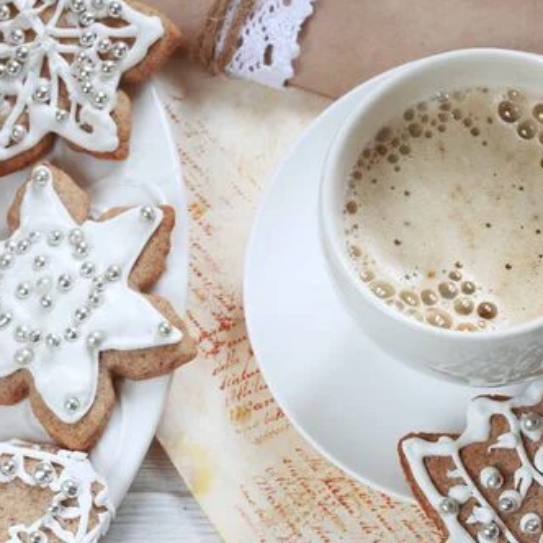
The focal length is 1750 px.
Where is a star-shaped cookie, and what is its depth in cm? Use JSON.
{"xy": [62, 308], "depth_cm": 54.4}
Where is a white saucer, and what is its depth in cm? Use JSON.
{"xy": [414, 401], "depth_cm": 53.8}
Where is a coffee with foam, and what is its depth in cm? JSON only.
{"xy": [480, 210], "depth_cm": 50.1}
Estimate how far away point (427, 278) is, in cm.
50.1
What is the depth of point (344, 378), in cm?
53.8
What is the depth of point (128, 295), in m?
0.542
